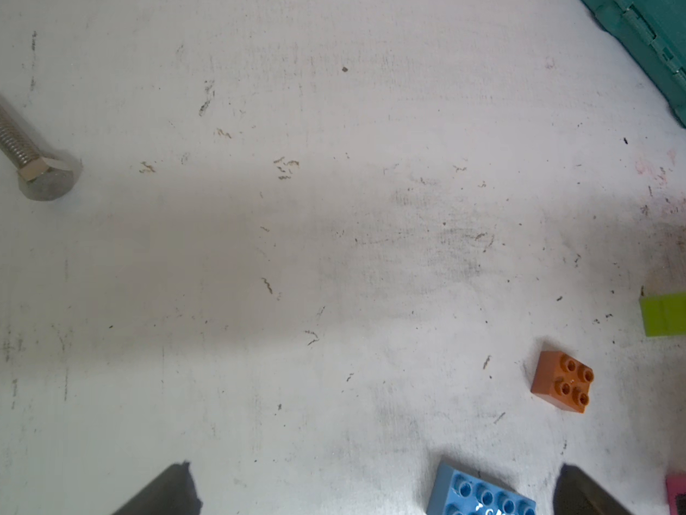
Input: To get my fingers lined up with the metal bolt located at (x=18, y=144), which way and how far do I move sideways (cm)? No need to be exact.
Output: left 19
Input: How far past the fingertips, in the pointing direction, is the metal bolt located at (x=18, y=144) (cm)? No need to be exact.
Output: 14
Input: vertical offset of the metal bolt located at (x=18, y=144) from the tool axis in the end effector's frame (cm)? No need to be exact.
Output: up 6
